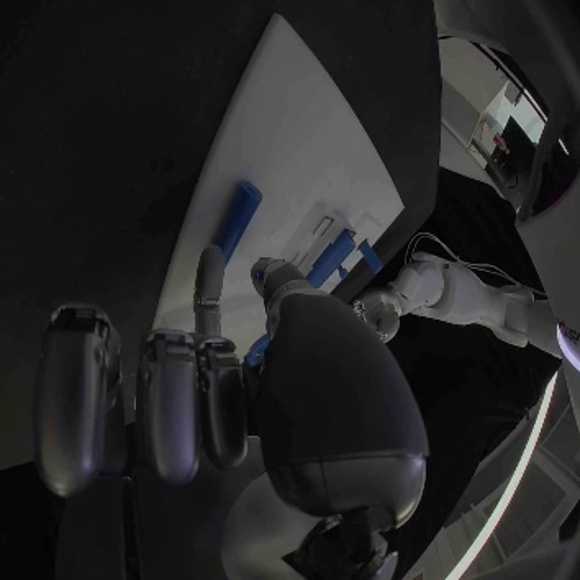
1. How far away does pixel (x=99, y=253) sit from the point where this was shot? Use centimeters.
Roughly 8.8 centimeters from the viewpoint.
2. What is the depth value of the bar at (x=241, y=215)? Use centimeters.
The depth is 11.8 centimeters.
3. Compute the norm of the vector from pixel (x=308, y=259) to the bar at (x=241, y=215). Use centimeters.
Somewhere around 11.9 centimeters.
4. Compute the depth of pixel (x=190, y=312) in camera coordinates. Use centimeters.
Roughly 17.6 centimeters.
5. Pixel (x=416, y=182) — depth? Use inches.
That's 13.5 inches.
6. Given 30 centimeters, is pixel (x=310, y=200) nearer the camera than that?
Yes
